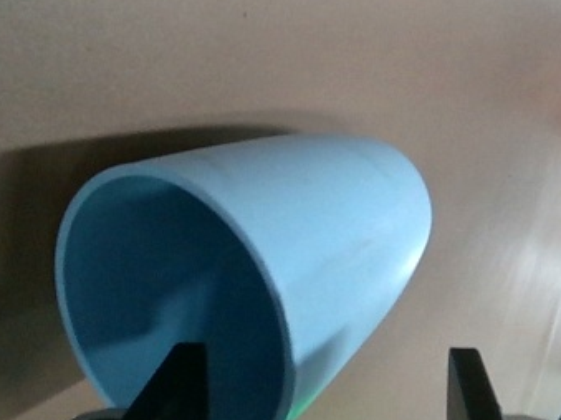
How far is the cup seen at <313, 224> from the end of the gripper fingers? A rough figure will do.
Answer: 5 centimeters.
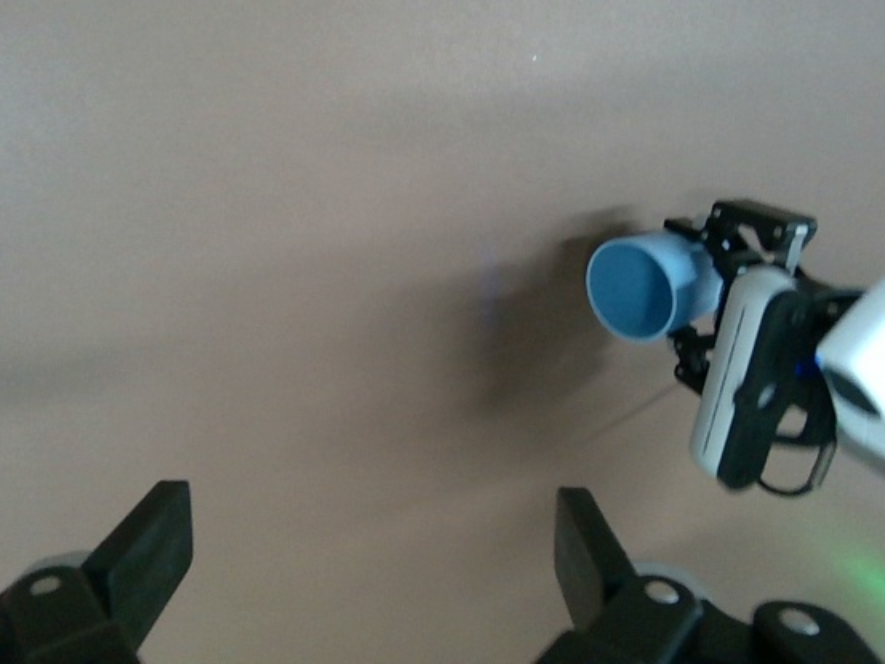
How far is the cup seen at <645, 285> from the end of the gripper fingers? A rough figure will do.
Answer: 29 centimeters.
